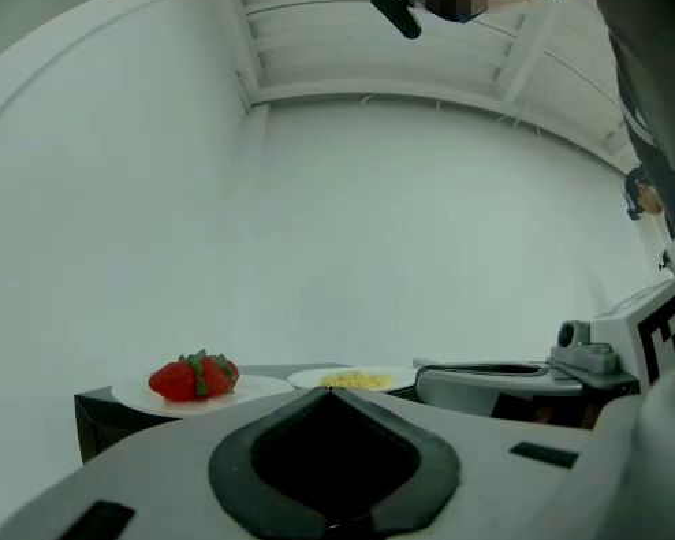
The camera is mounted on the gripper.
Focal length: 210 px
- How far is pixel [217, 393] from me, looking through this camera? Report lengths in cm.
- approximately 13.7 centimeters
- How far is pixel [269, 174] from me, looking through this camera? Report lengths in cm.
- approximately 111.9 centimeters
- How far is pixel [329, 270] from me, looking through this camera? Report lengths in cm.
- approximately 96.7 centimeters
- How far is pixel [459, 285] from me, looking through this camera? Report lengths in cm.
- approximately 96.1 centimeters
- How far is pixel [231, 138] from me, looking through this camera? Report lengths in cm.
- approximately 103.7 centimeters
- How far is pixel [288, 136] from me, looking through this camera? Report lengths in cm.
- approximately 121.2 centimeters
